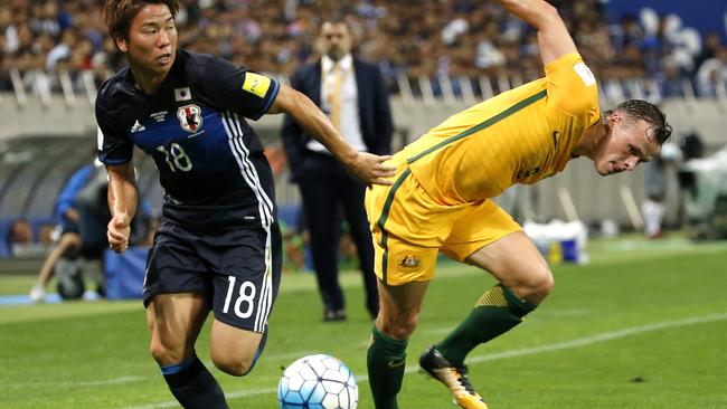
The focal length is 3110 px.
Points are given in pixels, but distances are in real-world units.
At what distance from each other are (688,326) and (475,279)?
1237 centimetres

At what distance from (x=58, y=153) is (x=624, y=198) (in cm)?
2415

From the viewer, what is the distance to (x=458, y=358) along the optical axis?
16.7m

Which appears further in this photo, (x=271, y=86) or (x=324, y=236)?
(x=324, y=236)

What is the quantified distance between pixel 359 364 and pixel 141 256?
45.3ft

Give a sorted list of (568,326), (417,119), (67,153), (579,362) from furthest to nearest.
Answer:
(417,119), (67,153), (568,326), (579,362)

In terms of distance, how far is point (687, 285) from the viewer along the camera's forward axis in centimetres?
3647

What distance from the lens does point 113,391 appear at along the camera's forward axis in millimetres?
19031

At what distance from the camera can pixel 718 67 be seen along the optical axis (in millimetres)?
78000

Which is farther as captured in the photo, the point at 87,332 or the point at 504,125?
the point at 87,332

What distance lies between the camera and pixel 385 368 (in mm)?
16062

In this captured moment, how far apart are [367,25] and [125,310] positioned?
3858 cm

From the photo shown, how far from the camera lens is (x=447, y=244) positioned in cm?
1606

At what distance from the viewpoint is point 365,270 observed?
89.1ft

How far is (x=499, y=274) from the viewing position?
1598cm

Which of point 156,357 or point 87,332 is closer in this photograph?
point 156,357

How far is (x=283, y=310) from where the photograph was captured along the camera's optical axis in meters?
30.9

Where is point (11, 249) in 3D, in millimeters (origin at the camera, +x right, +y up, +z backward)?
(-5319, -685, -47031)

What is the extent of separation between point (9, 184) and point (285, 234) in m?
4.87

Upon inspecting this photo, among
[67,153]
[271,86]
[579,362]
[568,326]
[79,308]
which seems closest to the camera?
[271,86]

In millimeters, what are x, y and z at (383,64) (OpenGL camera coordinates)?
(419, 3007, -66625)

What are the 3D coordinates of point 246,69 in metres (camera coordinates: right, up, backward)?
(-0.53, 0.62, -14.20)

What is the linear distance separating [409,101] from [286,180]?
51.8 feet
